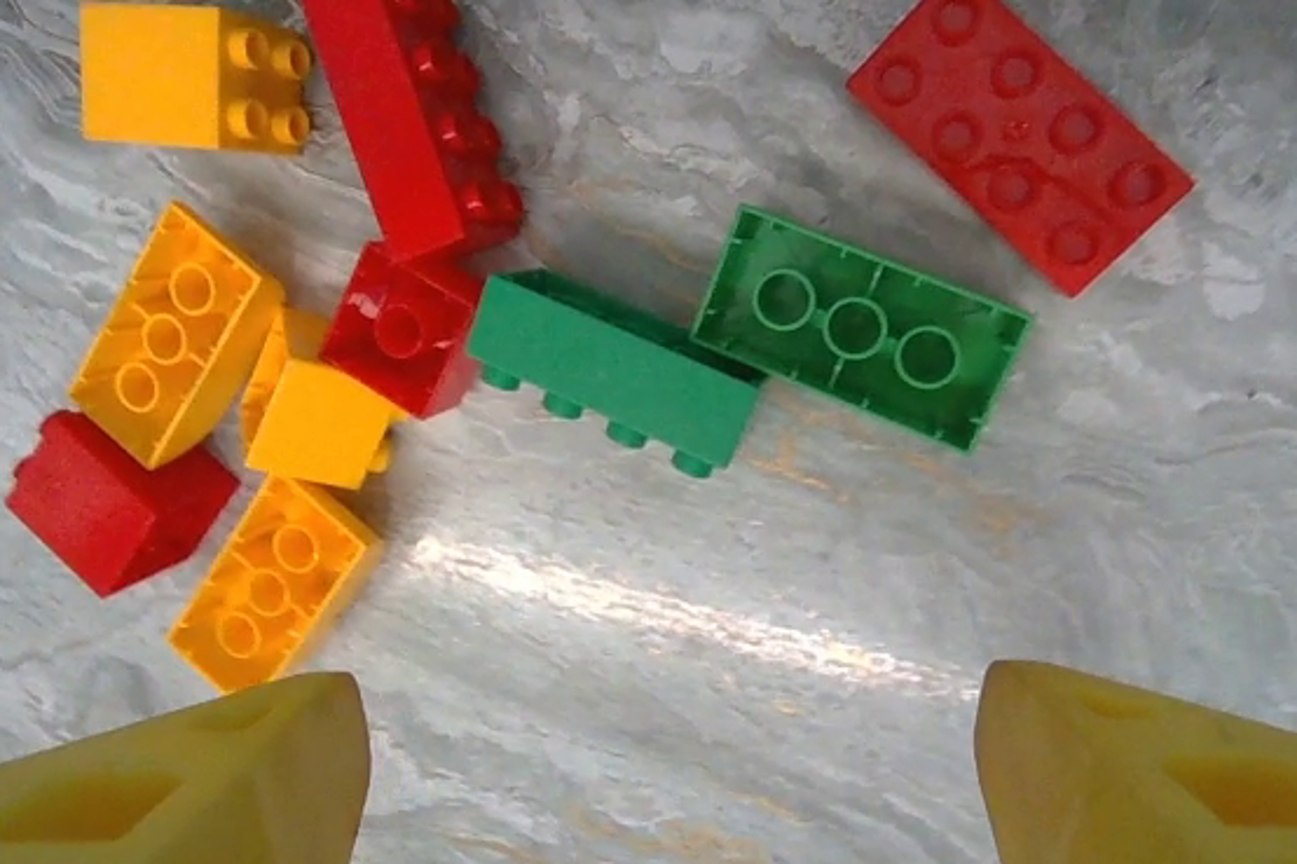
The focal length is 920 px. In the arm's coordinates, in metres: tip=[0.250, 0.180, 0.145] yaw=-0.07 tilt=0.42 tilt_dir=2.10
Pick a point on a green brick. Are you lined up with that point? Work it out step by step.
Green brick: pixel (808, 307)
Going straight down, the gripper lands at: (805, 462)
Gap right in the picture ≈ 0.003 m
Gap up in the picture ≈ 0.038 m
Picture right, in the arm's axes = (cos(yaw), sin(yaw)) = (cos(-0.07), sin(-0.07)) = (0.998, -0.070)
Picture up, in the arm's axes = (-sin(yaw), cos(yaw)) = (0.070, 0.998)
Move = gap right × picture right + gap up × picture up = 0.003 × (0.998, -0.070) + 0.038 × (0.070, 0.998) = (0.006, 0.038) m
Goal = tip + move = (0.250, 0.180) + (0.006, 0.038) = (0.256, 0.218) m
Distance to move = √(0.006² + 0.038²) = 0.038 m
Lined up (within 0.02 m)? 0.038 ≥ 0.02, so no
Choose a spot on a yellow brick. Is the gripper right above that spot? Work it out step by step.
Yellow brick: pixel (298, 558)
Going straight down, the gripper lands at: (805, 462)
Gap right in the picture ≈ -0.128 m
Gap up in the picture ≈ -0.025 m
Picture right, in the arm's axes = (cos(yaw), sin(yaw)) = (cos(-0.07), sin(-0.07)) = (0.998, -0.070)
Picture up, in the arm's axes = (-sin(yaw), cos(yaw)) = (0.070, 0.998)
Move = gap right × picture right + gap up × picture up = -0.128 × (0.998, -0.070) + (-0.025) × (0.070, 0.998) = (-0.129, -0.016) m
Goal = tip + move = (0.250, 0.180) + (-0.129, -0.016) = (0.121, 0.164) m
Distance to move = √((-0.129)² + (-0.016)²) = 0.130 m
Lined up (within 0.02 m)? 0.130 ≥ 0.02, so no
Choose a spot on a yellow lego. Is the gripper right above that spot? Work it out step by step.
Yellow lego: pixel (174, 73)
Going straight down, the gripper lands at: (805, 462)
Gap right in the picture ≈ -0.140 m
Gap up in the picture ≈ 0.094 m
Picture right, in the arm's axes = (cos(yaw), sin(yaw)) = (cos(-0.07), sin(-0.07)) = (0.998, -0.070)
Picture up, in the arm's axes = (-sin(yaw), cos(yaw)) = (0.070, 0.998)
Move = gap right × picture right + gap up × picture up = -0.140 × (0.998, -0.070) + 0.094 × (0.070, 0.998) = (-0.133, 0.104) m
Goal = tip + move = (0.250, 0.180) + (-0.133, 0.104) = (0.117, 0.284) m
Distance to move = √((-0.133)² + 0.104²) = 0.169 m
Lined up (within 0.02 m)? 0.169 ≥ 0.02, so no
